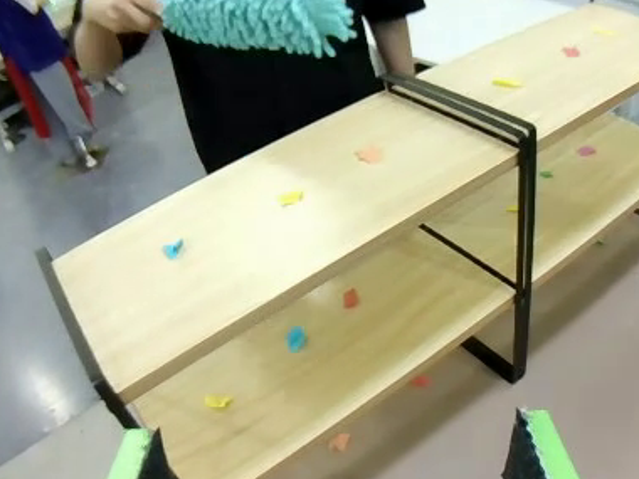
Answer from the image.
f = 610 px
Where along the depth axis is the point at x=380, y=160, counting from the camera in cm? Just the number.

55.1

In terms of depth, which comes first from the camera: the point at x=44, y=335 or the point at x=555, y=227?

point at x=555, y=227

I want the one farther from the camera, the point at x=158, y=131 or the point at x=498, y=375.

point at x=158, y=131

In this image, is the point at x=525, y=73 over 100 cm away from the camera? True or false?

false

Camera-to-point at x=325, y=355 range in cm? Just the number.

61.9

